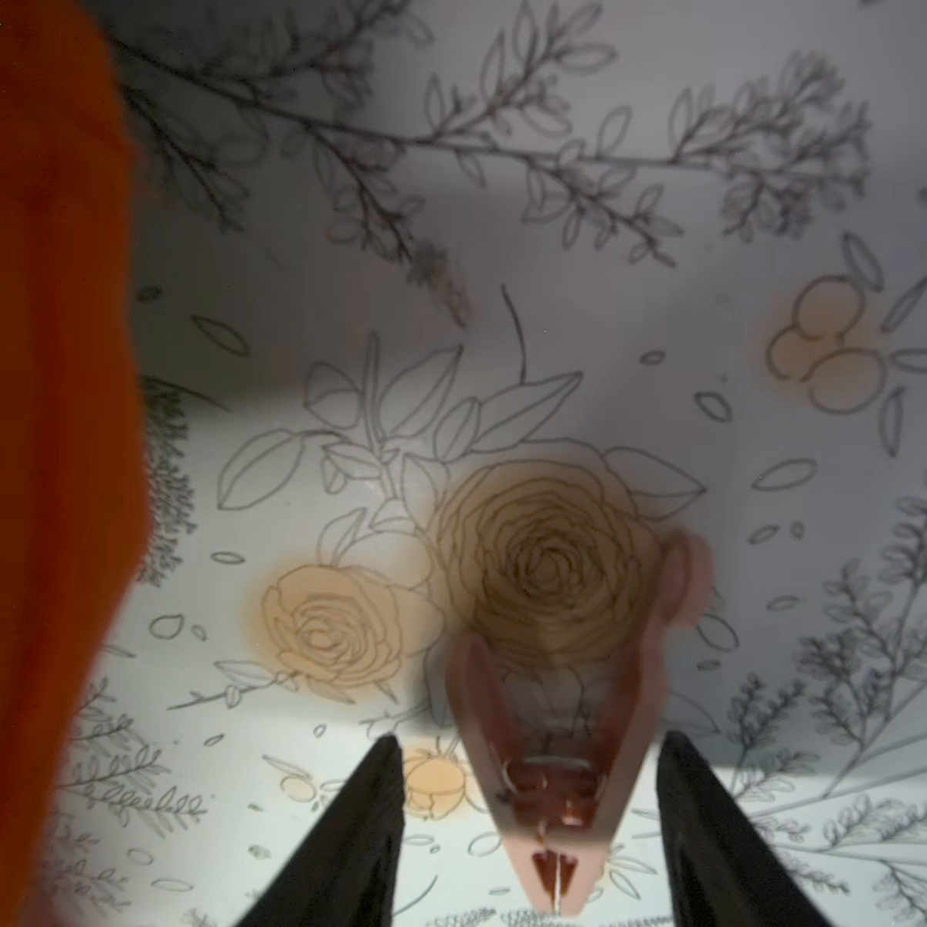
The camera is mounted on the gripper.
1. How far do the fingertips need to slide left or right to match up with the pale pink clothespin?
Right by 0.5 cm.
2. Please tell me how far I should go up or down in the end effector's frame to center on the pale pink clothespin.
Down by 1.0 cm.
